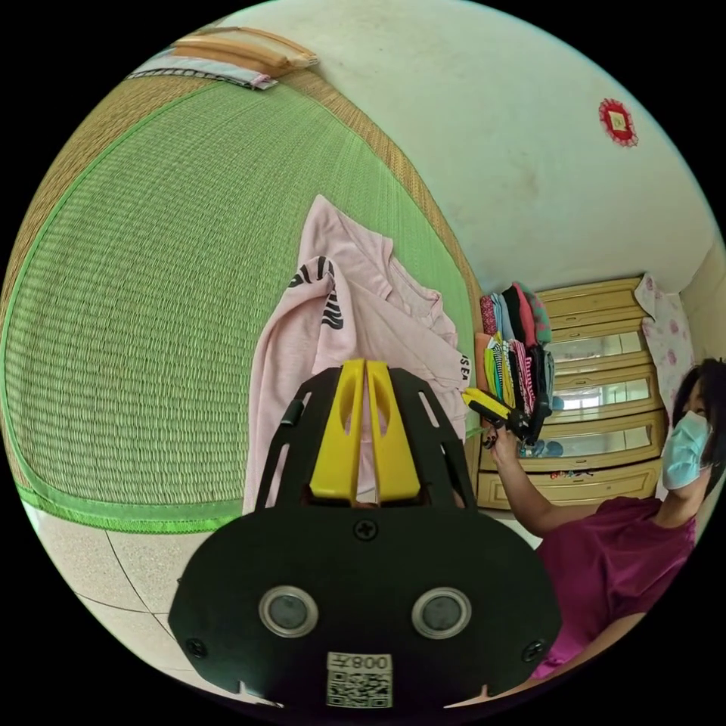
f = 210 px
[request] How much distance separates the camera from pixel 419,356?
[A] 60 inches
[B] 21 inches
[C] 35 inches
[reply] [B]
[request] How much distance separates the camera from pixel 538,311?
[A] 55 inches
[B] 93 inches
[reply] [A]
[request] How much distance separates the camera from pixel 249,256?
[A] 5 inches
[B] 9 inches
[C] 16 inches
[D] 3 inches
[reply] [B]
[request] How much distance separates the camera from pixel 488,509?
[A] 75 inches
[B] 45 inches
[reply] [A]
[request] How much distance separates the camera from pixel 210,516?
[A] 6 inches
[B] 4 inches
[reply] [A]
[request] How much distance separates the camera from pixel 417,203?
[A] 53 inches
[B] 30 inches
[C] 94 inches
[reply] [B]
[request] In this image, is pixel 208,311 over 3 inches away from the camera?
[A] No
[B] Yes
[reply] [B]
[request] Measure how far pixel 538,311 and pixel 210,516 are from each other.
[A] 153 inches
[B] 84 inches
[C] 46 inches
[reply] [B]
